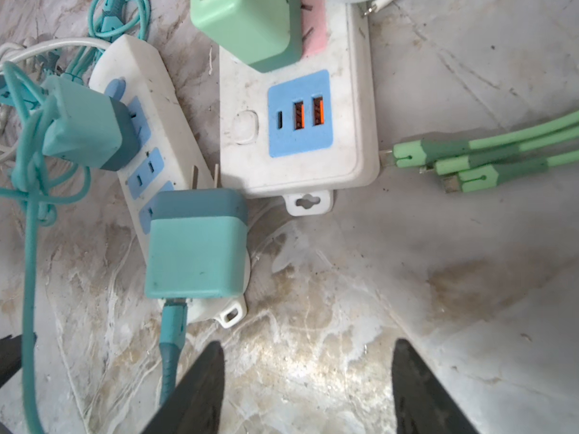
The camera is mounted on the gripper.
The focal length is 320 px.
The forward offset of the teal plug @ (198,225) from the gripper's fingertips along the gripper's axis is six centimetres.
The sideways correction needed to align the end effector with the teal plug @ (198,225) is five centimetres left.
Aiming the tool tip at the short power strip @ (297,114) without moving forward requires one centimetre left and four centimetres up.
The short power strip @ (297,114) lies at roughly fifteen centimetres from the camera.
